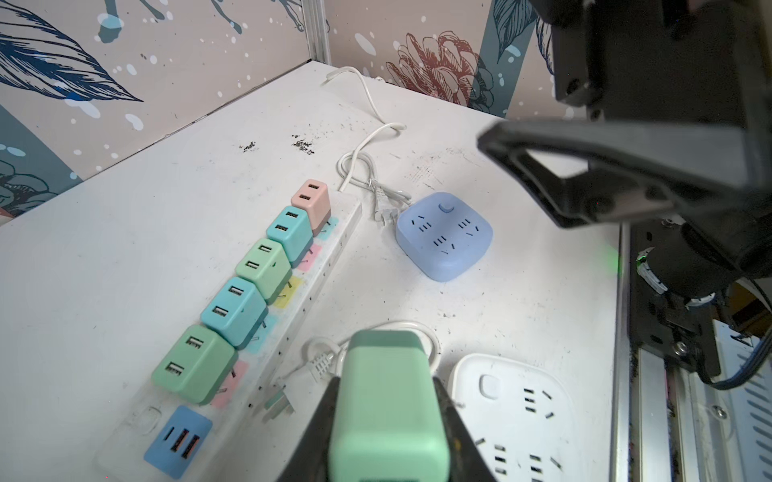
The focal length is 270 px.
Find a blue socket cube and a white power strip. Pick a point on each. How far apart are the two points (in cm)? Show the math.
Blue socket cube: at (288, 231), depth ≈ 25.8 cm
White power strip: at (119, 457), depth ≈ 19.2 cm
Gap in the image plane ≈ 17.9 cm
Depth gap = 25.8 − 19.2 = 6.6 cm
Distance = √(gap in the image plane² + depth gap²) = √(17.9² + 6.6²) = 19.1 cm
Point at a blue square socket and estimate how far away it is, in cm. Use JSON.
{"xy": [170, 454], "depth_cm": 19.3}
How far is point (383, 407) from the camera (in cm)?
6.4
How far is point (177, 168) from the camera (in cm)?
42.9
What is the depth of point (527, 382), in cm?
22.5
